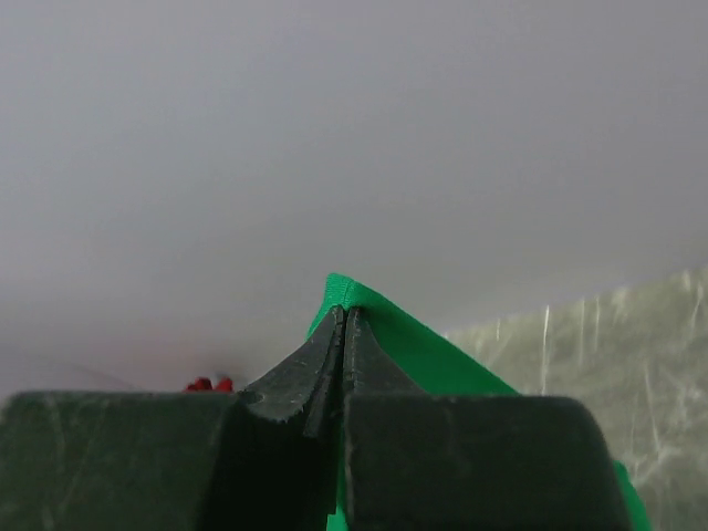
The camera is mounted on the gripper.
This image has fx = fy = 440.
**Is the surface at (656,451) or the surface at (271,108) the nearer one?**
the surface at (271,108)

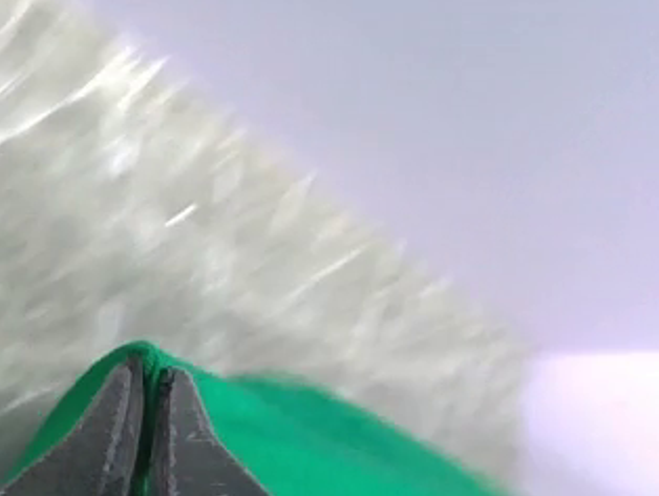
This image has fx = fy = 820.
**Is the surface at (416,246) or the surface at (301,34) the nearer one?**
the surface at (301,34)

